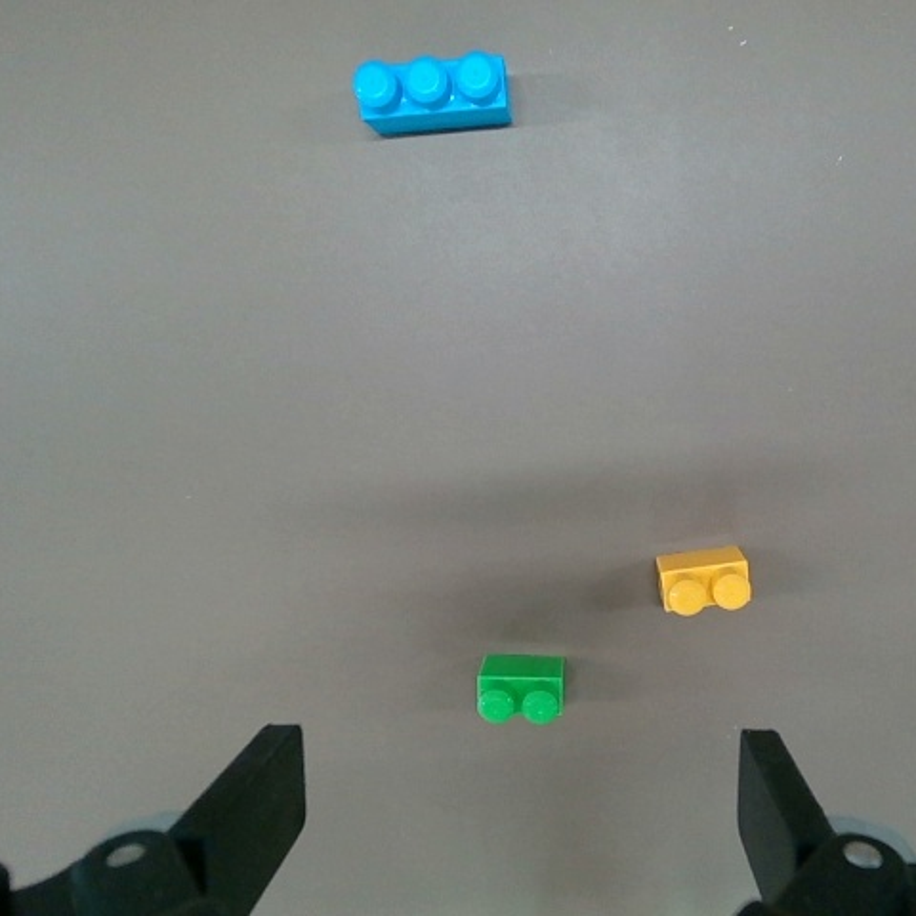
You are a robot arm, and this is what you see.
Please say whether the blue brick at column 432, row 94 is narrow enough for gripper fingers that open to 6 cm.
Yes

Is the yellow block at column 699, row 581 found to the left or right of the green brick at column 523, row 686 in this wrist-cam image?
Right

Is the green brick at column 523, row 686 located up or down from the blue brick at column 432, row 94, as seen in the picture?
Down

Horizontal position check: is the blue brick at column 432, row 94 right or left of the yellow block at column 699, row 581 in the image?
Left

